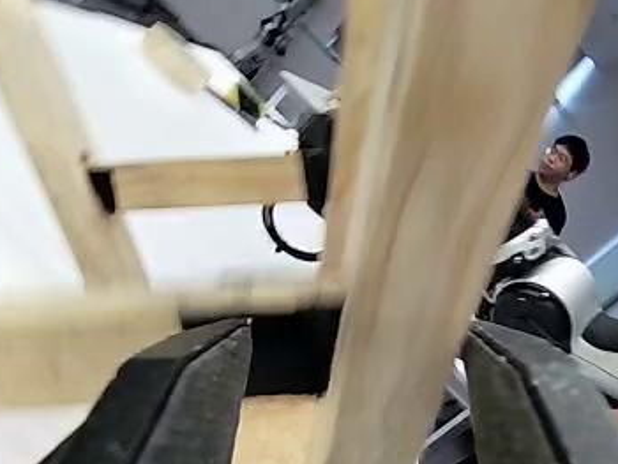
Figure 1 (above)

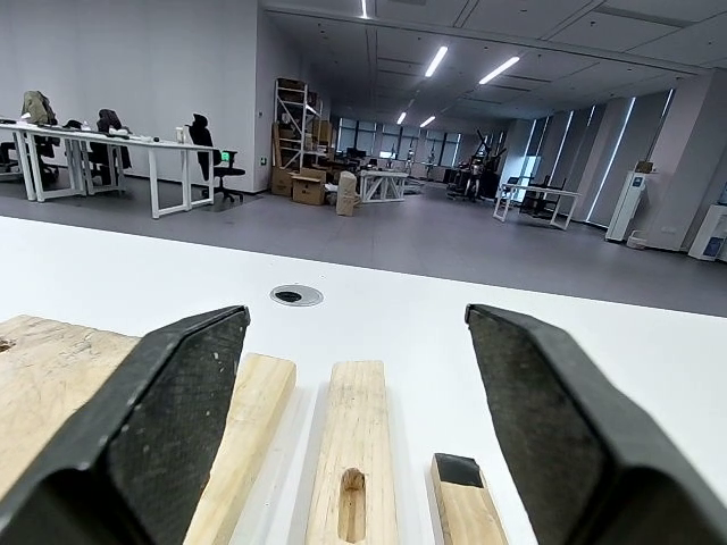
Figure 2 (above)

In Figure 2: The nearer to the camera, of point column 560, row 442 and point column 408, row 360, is point column 560, row 442.
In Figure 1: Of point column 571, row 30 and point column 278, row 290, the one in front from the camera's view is point column 571, row 30.
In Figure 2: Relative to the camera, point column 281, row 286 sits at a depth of forty centimetres.
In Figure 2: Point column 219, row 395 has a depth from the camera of eight centimetres.
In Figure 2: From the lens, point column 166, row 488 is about six centimetres away.
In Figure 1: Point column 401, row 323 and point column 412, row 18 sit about five centimetres from each other.
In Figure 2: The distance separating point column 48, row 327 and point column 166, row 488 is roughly twenty-three centimetres.
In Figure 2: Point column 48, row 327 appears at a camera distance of twenty-two centimetres.
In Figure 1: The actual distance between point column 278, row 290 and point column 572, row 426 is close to seven centimetres.
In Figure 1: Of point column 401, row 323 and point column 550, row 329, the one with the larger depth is point column 550, row 329.
